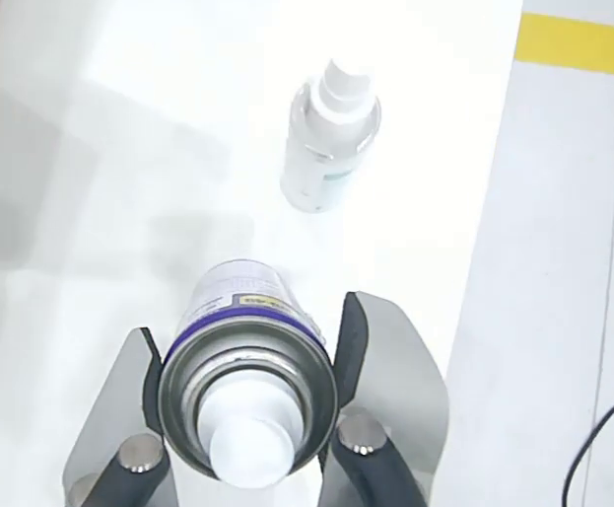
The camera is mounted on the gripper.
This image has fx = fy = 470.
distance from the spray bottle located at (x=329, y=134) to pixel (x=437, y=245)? about 143 millimetres
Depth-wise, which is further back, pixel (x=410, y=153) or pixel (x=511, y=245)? pixel (x=511, y=245)
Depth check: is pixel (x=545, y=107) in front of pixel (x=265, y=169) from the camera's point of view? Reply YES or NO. NO
